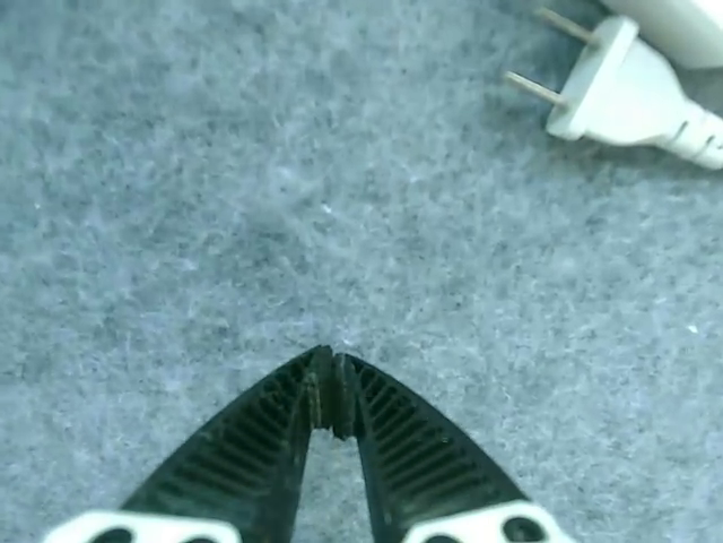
Which is farther from the spot the photo was taken from, pixel column 307, row 476 or pixel column 555, row 141? pixel column 307, row 476
Report the depth value at pixel column 487, row 462. 8.8cm
Give me the depth of pixel column 40, row 325. 12.6cm
Distance between pixel column 555, row 141 and pixel column 166, row 270 please 9.5cm
Camera-to-pixel column 166, row 270 range? 12.2cm
What's the distance to pixel column 515, row 48 from the camera position? 10.9cm
